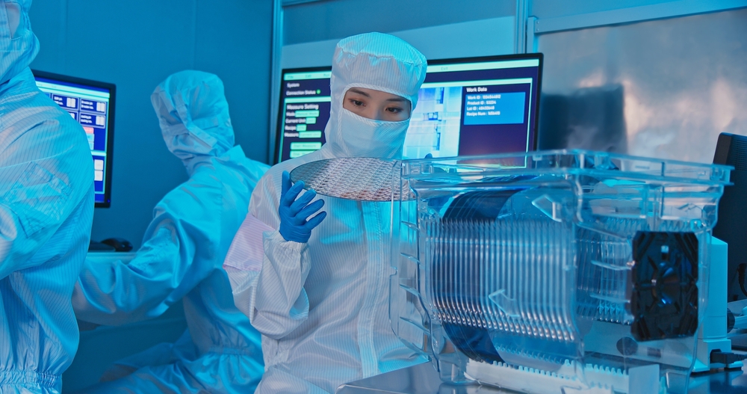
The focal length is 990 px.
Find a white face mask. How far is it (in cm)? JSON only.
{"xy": [372, 136], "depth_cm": 213.6}
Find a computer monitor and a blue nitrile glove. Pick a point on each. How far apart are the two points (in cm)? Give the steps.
Computer monitor: pixel (438, 114), depth: about 314.0 cm
Blue nitrile glove: pixel (298, 211), depth: about 189.3 cm
Gap in the image plane: about 45.3 cm
Depth gap = 314.0 - 189.3 = 124.7 cm
Total distance = sqrt(gap in the image plane^2 + depth gap^2) = sqrt(45.3^2 + 124.7^2) = 132.7 cm
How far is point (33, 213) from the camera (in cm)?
199.7
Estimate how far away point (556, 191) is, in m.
1.40
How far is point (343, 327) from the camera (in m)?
2.08
